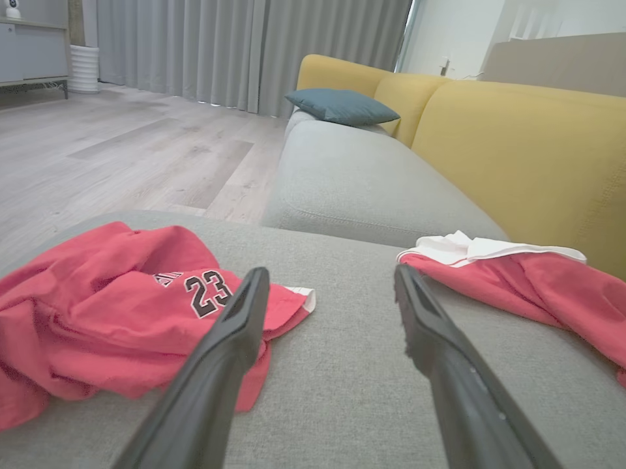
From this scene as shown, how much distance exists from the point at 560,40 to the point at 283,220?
1.306 meters

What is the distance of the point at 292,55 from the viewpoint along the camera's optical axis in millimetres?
3380

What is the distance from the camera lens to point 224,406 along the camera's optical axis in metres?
0.070

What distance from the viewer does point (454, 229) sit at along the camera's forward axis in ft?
2.195

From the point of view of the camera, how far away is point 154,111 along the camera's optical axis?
8.805 feet

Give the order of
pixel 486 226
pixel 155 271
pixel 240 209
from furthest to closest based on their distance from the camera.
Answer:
pixel 240 209 > pixel 486 226 > pixel 155 271

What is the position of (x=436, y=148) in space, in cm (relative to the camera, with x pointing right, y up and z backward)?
(51.1, 35.5, -130.4)

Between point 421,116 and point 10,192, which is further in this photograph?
point 421,116

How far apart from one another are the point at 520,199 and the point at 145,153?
1.735 meters

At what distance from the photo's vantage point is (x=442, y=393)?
0.067m

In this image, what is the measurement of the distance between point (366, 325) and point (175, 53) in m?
3.913

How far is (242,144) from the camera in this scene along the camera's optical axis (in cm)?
228.0

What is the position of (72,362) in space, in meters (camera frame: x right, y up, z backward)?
(-0.133, -0.071, -0.175)

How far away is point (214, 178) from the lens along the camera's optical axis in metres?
1.602

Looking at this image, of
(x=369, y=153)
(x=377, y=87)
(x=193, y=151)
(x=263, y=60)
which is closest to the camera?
(x=369, y=153)

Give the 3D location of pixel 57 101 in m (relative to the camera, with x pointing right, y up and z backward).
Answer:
(-1.847, 0.963, -2.366)

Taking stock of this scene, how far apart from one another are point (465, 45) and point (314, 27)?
1.889 metres

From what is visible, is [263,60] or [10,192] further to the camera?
[263,60]

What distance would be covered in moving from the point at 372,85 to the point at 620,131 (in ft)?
7.650

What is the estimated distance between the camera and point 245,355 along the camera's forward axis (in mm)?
83

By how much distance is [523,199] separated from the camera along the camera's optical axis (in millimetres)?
748

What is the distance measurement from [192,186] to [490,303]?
137.0cm

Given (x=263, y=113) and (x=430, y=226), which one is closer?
(x=430, y=226)
